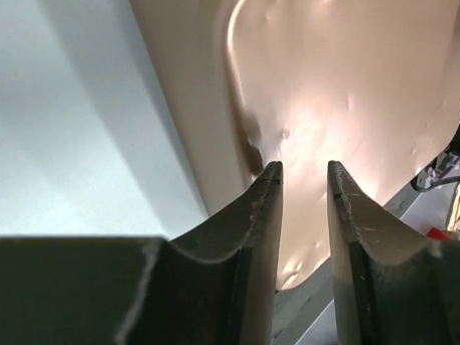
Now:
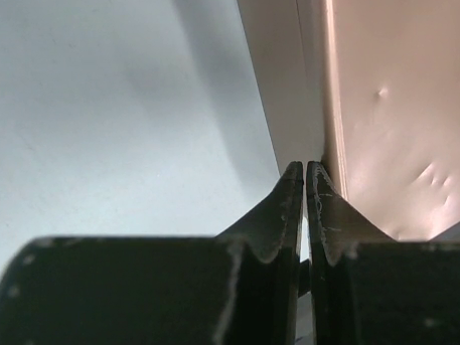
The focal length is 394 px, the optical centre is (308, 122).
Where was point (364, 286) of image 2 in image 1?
on the gripper
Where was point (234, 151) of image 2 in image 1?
[165, 207]
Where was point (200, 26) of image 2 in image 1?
[113, 107]
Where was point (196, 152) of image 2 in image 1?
[129, 218]
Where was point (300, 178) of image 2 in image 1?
on the gripper
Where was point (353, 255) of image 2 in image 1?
on the gripper
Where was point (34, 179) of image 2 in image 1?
out of view
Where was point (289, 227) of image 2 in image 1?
on the gripper
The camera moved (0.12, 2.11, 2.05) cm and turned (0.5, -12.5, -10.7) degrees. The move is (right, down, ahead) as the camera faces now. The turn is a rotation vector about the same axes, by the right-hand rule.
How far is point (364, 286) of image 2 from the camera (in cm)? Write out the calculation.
Same point in image 1: it moves with the camera, so can't triangulate
Estimated depth ≈ 3.1 cm
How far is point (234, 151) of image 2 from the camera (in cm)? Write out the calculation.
Same point in image 1: (165, 207)
Lens distortion: small
With the camera's turn undone = (165, 207) rotated by (-0.5, 12.5, 10.7) degrees = (243, 187)
Parallax in y = 187 − 151 = 36 px
Pixels from centre = 187 − 122 = 65 px
Depth = (focal length × move down − pixels from centre × move ahead) ÷ parallax = (394 × 2.11 − 65 × 2.05) ÷ 36 = (831.34 − 133.25) ÷ 36 = 698.09 ÷ 36 = 19.4 cm
